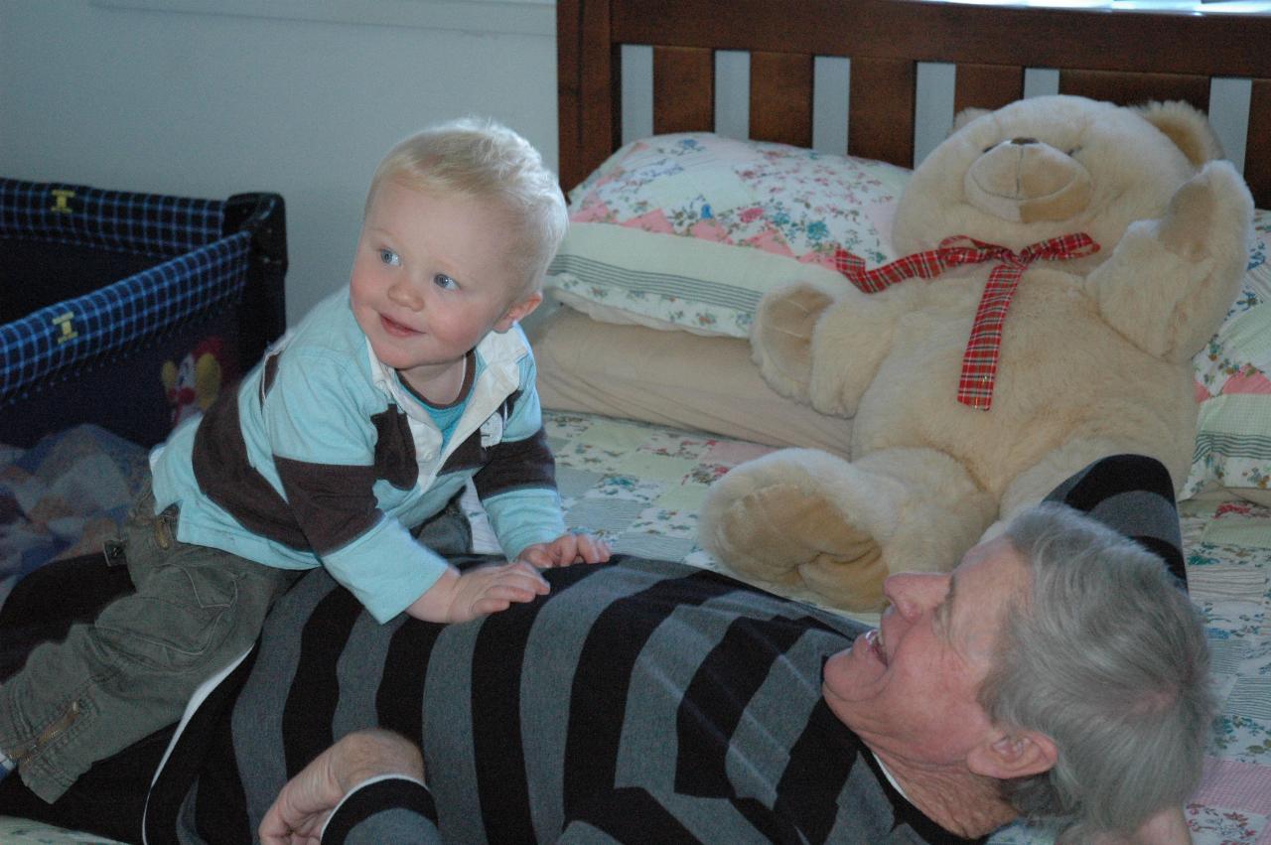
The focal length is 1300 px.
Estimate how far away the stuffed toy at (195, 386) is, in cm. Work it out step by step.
Edge pixels: (165, 395), (230, 360)
True span ~ 14.2 cm
Span in the image = sqrt((230 - 165)**2 + (395 - 360)**2) = 74 px
Depth = focal length * true span / span in the image = 1300 * 14.2 / 74 = 249.5 cm
